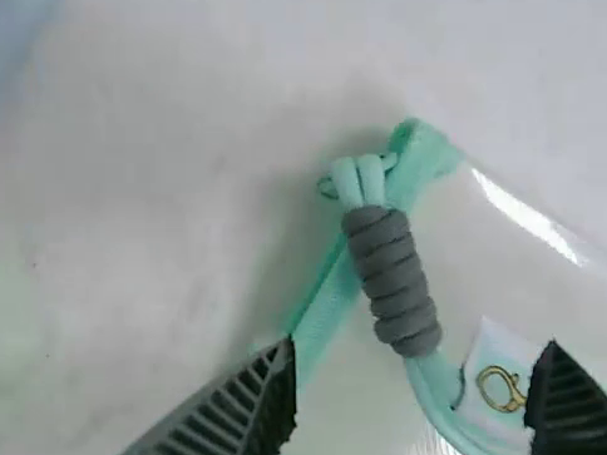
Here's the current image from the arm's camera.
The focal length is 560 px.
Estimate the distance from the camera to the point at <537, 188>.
around 7.6 inches
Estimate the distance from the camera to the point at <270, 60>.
around 7.1 inches
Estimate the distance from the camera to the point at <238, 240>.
around 7.1 inches
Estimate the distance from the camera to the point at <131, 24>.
around 6.8 inches
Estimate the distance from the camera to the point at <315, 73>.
around 7.1 inches
